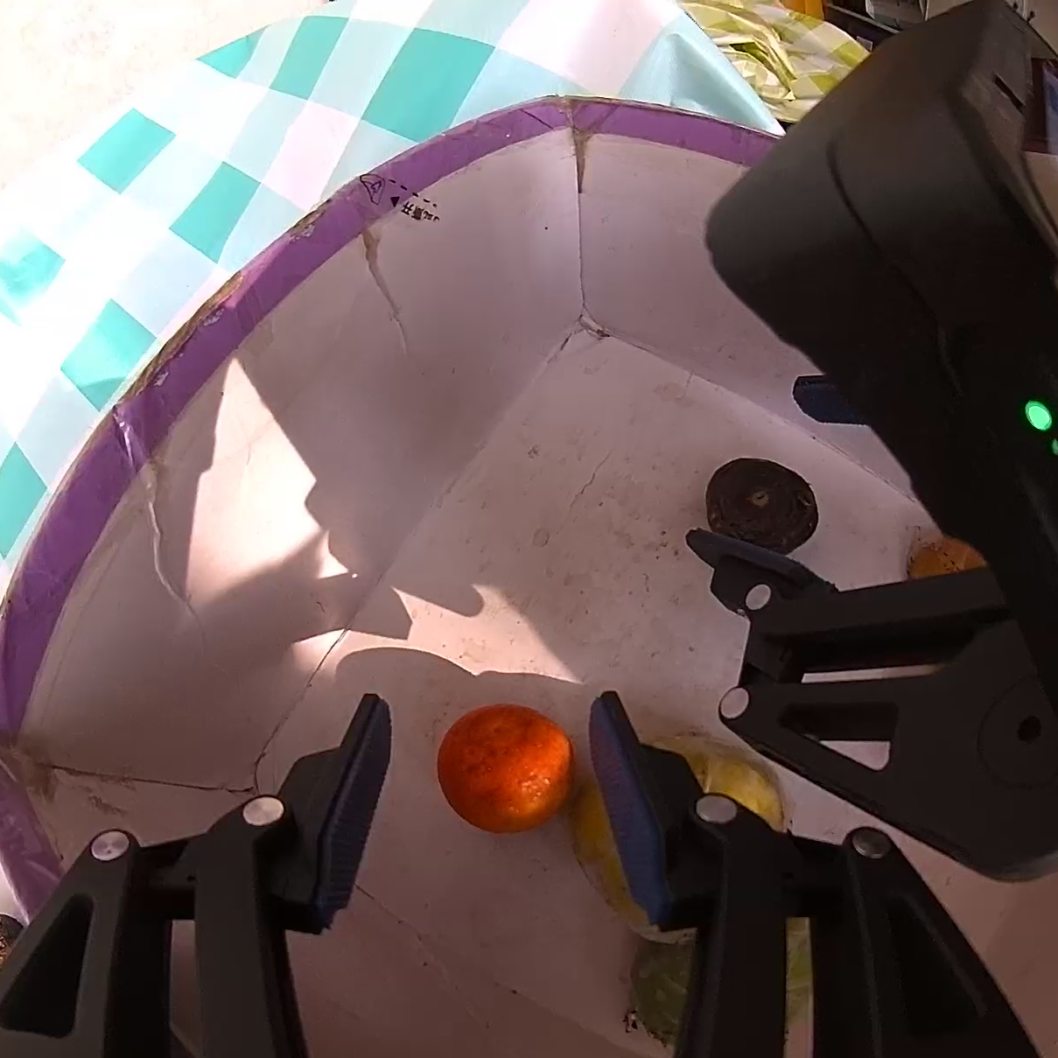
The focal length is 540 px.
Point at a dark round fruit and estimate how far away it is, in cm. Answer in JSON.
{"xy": [764, 503], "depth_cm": 16.2}
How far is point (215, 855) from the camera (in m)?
0.066
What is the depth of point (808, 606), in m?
0.099
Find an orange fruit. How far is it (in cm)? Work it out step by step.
Pixel: (501, 760)
Edge pixels: (437, 768), (571, 768)
Size in the image = 571 - 437 = 134 px
Physical size: about 3.6 cm
Depth = focal length * physical size / size in the image = 540 * 3.6 / 134 = 14.5 cm
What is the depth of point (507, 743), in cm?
13.6
